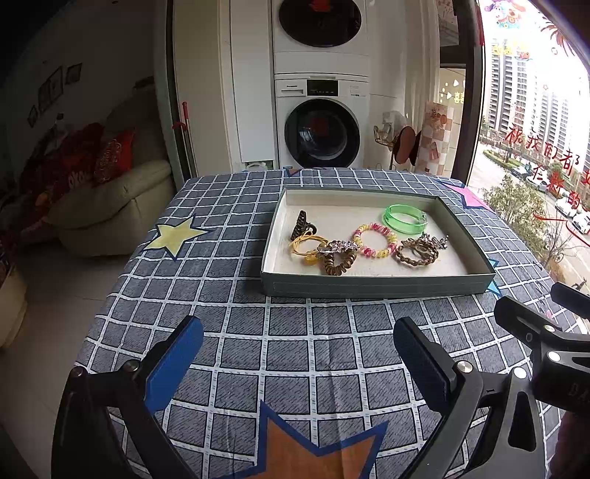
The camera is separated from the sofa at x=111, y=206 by 32 in.
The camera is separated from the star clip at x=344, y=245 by 11 in.
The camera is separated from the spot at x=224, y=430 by 5 in.
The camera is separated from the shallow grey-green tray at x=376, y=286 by 9 in.
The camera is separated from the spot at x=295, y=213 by 15 in.
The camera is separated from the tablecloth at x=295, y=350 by 8 in.
